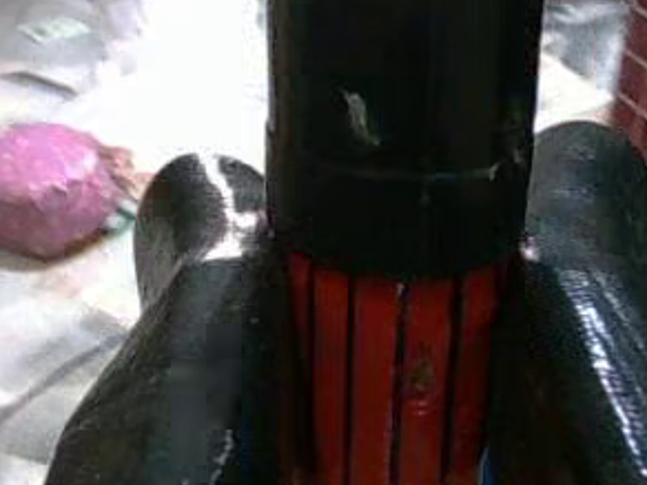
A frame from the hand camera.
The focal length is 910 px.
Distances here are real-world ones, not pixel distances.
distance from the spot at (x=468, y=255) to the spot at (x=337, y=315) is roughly 12 mm
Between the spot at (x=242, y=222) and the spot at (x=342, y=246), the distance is 14 mm.
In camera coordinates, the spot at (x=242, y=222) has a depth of 83 mm.
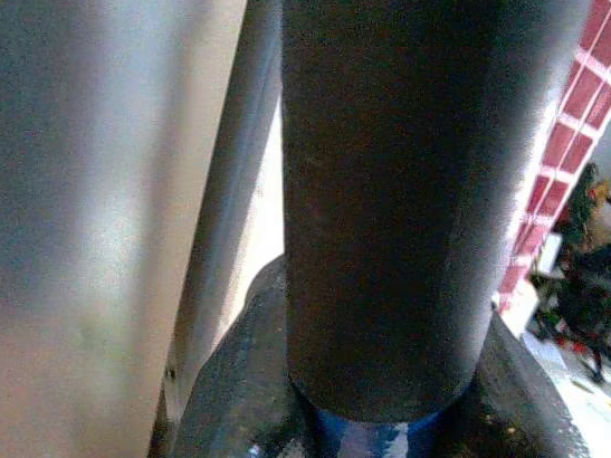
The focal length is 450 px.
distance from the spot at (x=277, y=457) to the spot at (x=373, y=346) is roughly 18 mm
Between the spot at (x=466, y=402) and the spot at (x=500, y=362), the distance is 8 mm.
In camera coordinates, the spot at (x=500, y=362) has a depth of 63 mm.
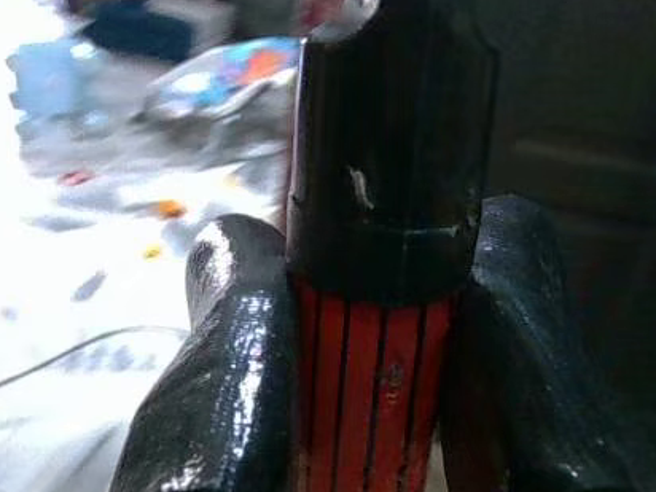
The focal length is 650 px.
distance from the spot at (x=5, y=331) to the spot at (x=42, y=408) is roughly 246 mm
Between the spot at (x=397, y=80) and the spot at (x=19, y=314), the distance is 1482 mm.
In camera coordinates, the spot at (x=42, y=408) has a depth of 1167 mm.
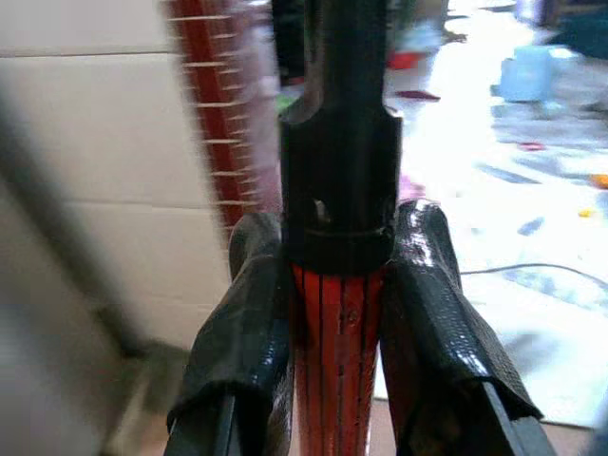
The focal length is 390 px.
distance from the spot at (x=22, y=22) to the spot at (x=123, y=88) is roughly 136 mm
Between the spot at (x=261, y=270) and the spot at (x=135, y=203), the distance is 626 mm.
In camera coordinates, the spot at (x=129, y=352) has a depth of 889 mm.
